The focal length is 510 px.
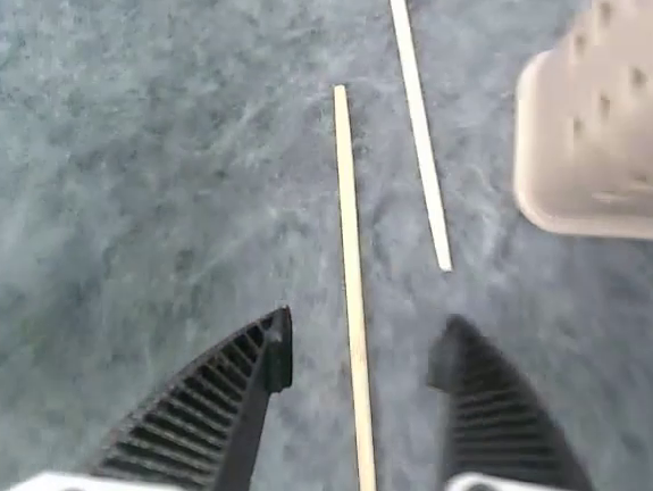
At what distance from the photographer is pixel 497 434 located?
8.9 centimetres

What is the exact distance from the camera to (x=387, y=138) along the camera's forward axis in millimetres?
205

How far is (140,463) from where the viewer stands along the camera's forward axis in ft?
0.272

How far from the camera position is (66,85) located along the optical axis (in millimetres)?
213

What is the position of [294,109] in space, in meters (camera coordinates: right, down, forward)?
(-0.013, -0.055, 0.208)

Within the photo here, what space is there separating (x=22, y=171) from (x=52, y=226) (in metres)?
0.027

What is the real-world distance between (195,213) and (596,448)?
0.175 metres

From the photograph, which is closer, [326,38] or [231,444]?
[231,444]

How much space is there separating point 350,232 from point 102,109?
11.3cm

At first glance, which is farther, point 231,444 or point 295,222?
point 295,222

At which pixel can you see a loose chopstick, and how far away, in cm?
(348, 223), 20.0 cm

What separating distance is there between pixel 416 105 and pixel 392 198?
0.040 metres

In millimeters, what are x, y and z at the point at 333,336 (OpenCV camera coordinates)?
(3, 35, 195)

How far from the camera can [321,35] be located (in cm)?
21.2

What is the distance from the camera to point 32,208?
0.678ft

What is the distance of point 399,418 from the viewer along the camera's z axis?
19.0 cm

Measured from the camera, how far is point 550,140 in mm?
181
